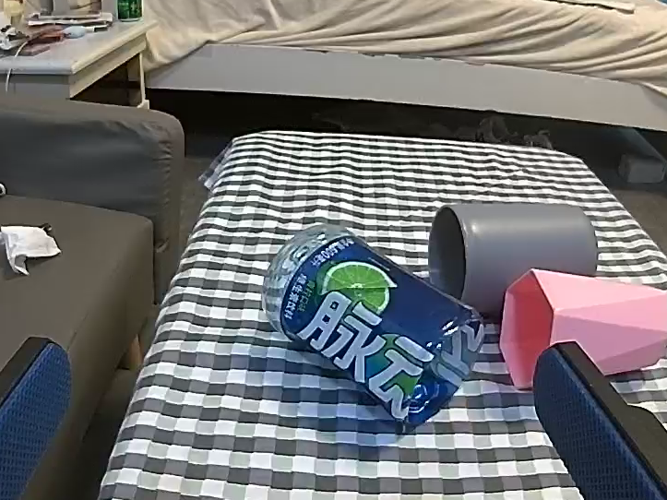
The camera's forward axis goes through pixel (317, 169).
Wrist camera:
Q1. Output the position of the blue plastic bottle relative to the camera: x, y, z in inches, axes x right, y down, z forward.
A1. (1.4, 2.9, 10.3)

